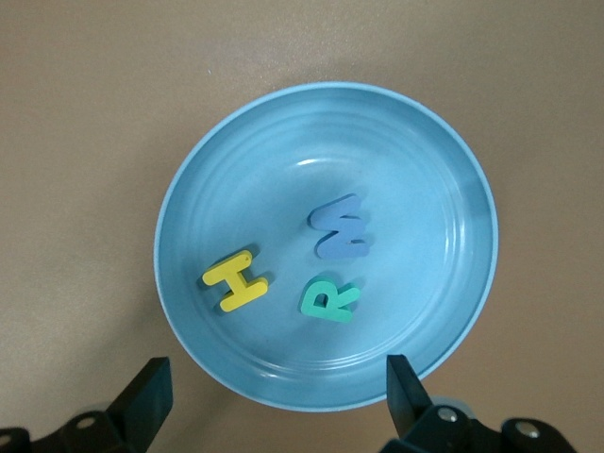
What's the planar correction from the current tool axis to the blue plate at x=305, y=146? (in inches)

right by 0.5 inches; up by 3.9 inches

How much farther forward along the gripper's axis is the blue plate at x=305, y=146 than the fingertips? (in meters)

0.055 meters

